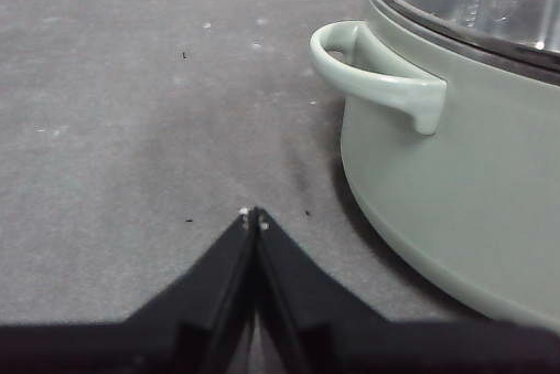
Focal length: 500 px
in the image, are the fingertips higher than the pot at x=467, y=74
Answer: no
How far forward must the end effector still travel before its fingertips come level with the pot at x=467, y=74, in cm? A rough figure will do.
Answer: 7
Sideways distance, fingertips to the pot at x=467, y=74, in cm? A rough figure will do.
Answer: 8 right
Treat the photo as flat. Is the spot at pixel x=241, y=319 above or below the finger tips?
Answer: below
